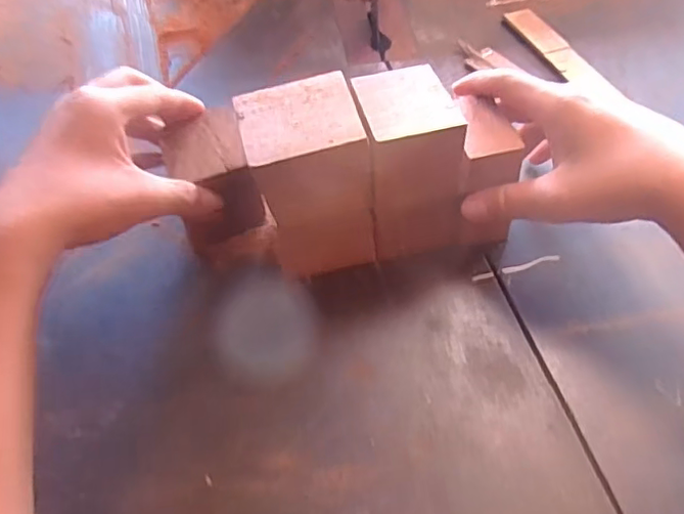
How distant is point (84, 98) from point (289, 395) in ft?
0.639

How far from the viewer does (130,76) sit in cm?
36.6

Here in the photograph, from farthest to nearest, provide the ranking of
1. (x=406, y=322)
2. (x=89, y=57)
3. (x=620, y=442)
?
1. (x=89, y=57)
2. (x=406, y=322)
3. (x=620, y=442)

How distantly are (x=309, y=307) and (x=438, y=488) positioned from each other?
0.127 metres

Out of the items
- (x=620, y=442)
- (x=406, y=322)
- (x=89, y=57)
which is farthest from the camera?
(x=89, y=57)

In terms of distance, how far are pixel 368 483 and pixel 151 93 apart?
0.806 feet

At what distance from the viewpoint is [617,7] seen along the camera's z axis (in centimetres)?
52.0

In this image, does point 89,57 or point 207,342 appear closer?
point 207,342

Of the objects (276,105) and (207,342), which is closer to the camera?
(276,105)

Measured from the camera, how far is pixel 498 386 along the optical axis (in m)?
0.334

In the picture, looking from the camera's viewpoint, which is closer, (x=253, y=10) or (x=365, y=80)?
(x=365, y=80)

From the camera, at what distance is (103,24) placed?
563 millimetres

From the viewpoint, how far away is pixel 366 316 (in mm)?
363

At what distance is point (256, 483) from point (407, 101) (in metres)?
0.217

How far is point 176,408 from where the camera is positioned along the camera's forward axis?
342 mm

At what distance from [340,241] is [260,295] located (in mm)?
63

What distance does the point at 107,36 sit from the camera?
552 millimetres

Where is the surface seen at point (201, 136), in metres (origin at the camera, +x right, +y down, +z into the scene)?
(-0.089, -0.076, 0.381)

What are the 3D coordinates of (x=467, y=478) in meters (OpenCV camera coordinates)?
(0.064, 0.113, 0.309)

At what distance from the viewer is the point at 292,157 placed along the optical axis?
0.988 ft

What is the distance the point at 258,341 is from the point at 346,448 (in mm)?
84

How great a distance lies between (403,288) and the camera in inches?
14.71

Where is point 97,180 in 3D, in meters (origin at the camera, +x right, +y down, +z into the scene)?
(-0.124, -0.039, 0.304)
